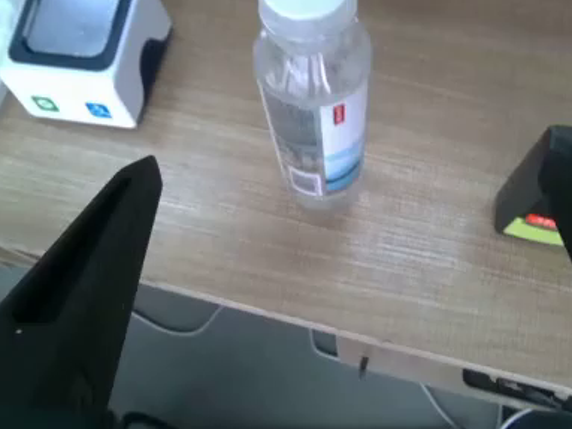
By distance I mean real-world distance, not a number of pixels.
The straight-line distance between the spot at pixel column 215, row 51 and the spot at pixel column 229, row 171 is 0.12 meters.
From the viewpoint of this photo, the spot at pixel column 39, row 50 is 0.36 meters away.
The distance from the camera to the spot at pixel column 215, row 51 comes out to 0.42 meters.
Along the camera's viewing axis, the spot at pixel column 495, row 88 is 0.38 meters out.
